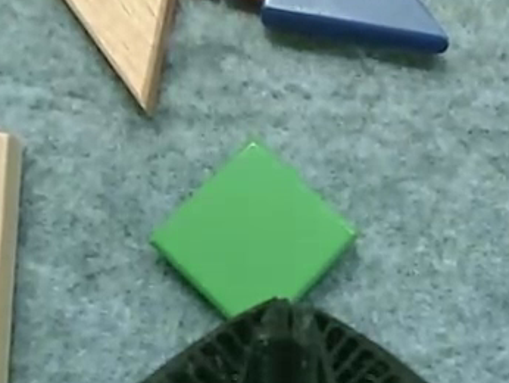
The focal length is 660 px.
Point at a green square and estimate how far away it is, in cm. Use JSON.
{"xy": [255, 237], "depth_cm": 15.6}
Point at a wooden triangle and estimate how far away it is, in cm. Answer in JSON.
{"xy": [124, 8], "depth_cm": 16.5}
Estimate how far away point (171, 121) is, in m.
0.170
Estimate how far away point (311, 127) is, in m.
0.172
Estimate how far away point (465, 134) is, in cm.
17.4
